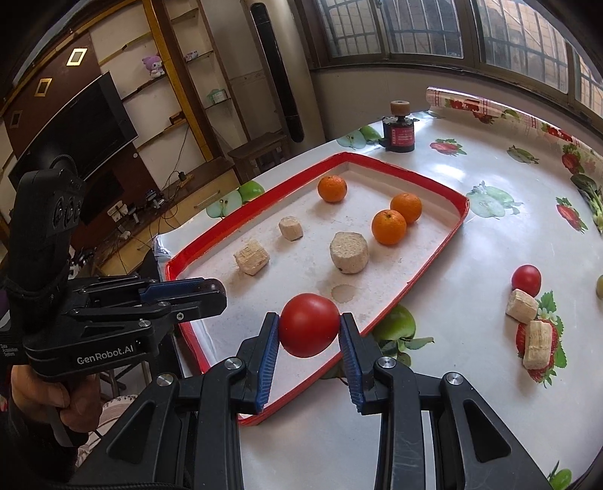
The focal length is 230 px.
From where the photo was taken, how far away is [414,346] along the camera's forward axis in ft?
0.512

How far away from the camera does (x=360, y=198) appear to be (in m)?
0.284

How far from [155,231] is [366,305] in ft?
5.723

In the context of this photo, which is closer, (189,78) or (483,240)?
(483,240)

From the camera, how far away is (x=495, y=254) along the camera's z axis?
18.4cm

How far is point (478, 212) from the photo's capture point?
0.226m

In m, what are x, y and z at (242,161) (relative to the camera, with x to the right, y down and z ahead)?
(-0.424, -0.649, 1.390)

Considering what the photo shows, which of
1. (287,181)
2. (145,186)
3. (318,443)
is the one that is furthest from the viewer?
(145,186)

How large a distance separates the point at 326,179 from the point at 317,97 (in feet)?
6.768

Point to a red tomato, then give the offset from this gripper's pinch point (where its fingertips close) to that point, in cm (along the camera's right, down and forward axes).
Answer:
(310, 325), offset (0.0, -0.5, -2.1)

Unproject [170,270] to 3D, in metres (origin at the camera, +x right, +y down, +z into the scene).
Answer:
(-0.160, 0.012, 0.238)

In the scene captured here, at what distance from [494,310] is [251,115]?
2.198 metres

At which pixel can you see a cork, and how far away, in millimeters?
(400, 108), 300 millimeters

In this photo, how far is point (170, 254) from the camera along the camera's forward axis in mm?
286

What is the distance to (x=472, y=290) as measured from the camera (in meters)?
0.170

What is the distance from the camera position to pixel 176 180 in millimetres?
1744

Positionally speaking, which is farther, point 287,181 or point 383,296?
point 287,181

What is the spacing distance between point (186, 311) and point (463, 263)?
240 millimetres

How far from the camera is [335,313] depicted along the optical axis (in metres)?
0.116
